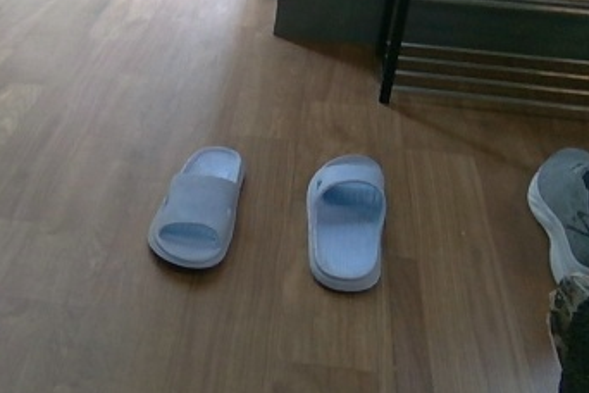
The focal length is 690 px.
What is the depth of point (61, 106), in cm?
111.8
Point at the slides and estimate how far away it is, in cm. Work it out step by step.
Location: (200, 205)
Edge pixels: (166, 198), (234, 215)
Size in pixels = √((234 - 166)² + (215 - 198)²) = 70 px
Physical size ≈ 8.7 cm
Distance from the camera = focal length · physical size / size in pixels = 690 · 8.7 / 70 = 85.8 cm
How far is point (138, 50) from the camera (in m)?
1.295
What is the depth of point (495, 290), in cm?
77.2
